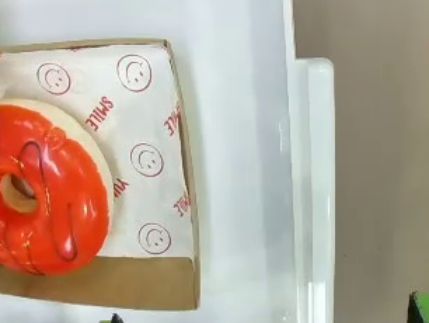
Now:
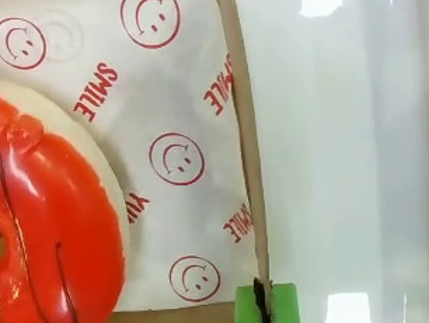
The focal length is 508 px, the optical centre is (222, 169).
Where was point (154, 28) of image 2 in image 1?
[136, 80]
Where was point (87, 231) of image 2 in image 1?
[84, 198]
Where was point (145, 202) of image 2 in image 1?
[126, 185]
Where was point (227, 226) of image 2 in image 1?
[175, 206]
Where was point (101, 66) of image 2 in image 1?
[104, 98]
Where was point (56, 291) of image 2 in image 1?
[66, 234]
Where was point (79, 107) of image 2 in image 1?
[88, 121]
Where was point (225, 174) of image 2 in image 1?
[174, 173]
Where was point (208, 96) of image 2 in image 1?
[166, 124]
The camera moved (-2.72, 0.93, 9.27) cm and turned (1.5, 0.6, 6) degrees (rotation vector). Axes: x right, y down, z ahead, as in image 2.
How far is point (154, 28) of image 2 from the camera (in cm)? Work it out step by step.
Match in image 1: (136, 80)
Lens distortion: too large to triangulate
Estimated depth ~ 13.8 cm
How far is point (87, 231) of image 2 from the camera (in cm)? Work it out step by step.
Match in image 1: (84, 198)
Lens distortion: small
With the camera's turn undone = (84, 198) rotated by (-1.5, -0.6, -6) degrees = (82, 226)
Disparity in x = 82 - 87 = -5 px, too small to triangulate
Estimated depth ~ 13.2 cm
